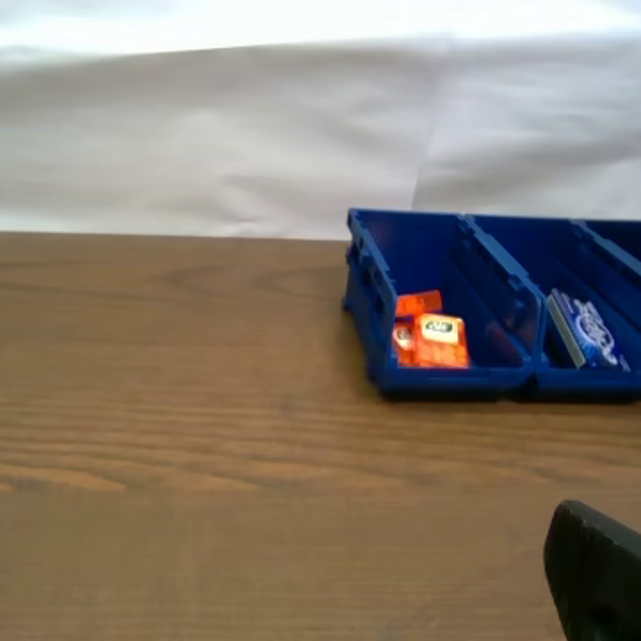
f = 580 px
What is the Euclidean distance from the gripper fingertips to the orange box @ (x=440, y=332)? In m, please.
0.344 m

